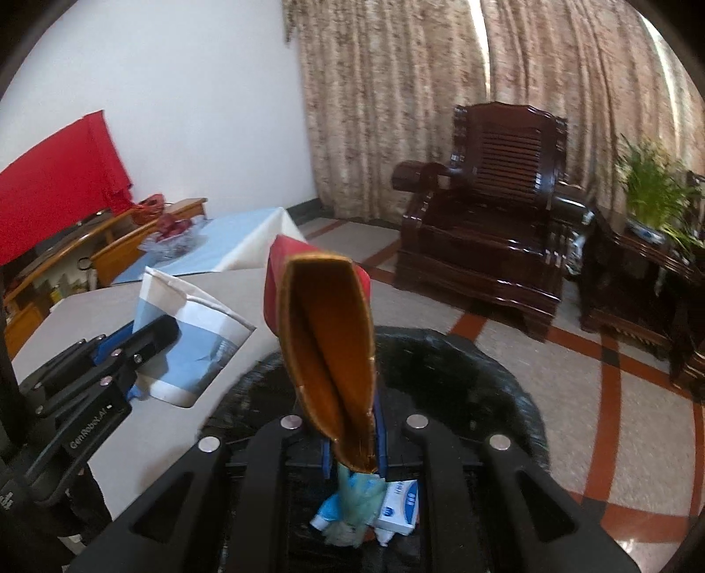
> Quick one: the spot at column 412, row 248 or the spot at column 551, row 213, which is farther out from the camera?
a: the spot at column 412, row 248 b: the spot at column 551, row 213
a
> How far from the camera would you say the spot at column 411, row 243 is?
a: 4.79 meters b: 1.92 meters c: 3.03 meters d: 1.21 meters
d
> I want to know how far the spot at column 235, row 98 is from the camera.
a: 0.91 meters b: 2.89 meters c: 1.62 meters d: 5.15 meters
c
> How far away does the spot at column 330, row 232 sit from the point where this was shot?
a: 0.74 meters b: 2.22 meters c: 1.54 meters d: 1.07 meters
b
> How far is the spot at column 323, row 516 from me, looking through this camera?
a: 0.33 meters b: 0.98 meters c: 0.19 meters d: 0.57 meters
a
